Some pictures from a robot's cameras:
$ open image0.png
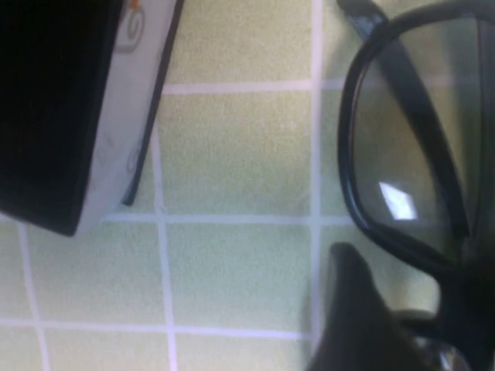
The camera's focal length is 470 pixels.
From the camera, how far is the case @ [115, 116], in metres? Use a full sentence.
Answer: The z-distance from the camera to the case @ [115, 116] is 0.110 meters.
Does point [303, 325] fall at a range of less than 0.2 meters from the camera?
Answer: yes
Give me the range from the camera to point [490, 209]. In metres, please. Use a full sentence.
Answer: The range from the camera to point [490, 209] is 0.121 meters.
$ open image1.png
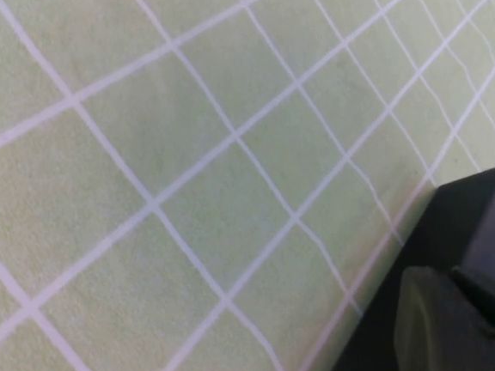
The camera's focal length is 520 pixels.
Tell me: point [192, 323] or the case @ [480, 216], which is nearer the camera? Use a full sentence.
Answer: Of point [192, 323] and the case @ [480, 216], the one in front from the camera's view is point [192, 323].
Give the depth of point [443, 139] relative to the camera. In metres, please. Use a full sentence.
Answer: From the viewpoint of this photo, point [443, 139] is 0.280 meters away.
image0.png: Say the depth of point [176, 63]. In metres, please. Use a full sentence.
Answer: The picture puts point [176, 63] at a depth of 0.129 meters.
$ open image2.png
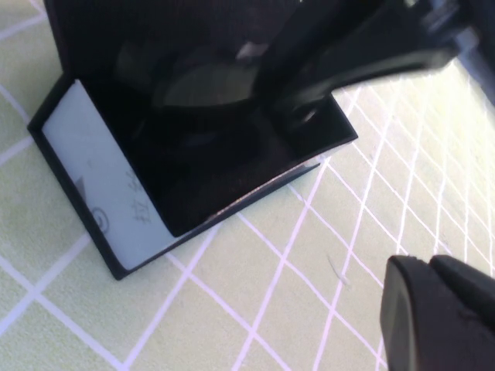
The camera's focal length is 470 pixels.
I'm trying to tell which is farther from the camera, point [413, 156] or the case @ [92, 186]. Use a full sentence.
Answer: Comparing point [413, 156] with the case @ [92, 186], the object at greater depth is point [413, 156].
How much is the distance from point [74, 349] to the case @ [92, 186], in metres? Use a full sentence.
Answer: As the crow flies, point [74, 349] to the case @ [92, 186] is 0.055 meters.
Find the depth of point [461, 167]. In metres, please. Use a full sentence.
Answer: Point [461, 167] lies at roughly 0.462 meters from the camera.
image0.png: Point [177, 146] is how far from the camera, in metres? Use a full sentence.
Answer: The depth of point [177, 146] is 0.135 meters.
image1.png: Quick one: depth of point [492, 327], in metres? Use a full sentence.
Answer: Judging by eye, point [492, 327] is 0.084 meters from the camera.
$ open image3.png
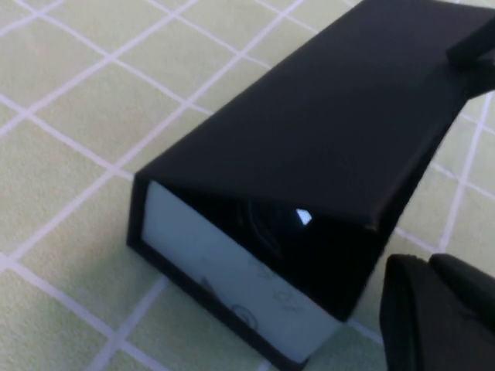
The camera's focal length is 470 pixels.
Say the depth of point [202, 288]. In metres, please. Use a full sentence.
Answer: The distance from the camera to point [202, 288] comes out to 0.139 meters.
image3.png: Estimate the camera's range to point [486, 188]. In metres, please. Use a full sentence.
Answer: The depth of point [486, 188] is 0.203 meters.
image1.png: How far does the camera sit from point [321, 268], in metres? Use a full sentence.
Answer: The distance from the camera to point [321, 268] is 0.198 meters.
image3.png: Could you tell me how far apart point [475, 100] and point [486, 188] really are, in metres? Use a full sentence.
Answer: From point [475, 100] to point [486, 188] it is 0.063 meters.
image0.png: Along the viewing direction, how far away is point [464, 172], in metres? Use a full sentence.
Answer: Point [464, 172] is at a depth of 0.123 meters.
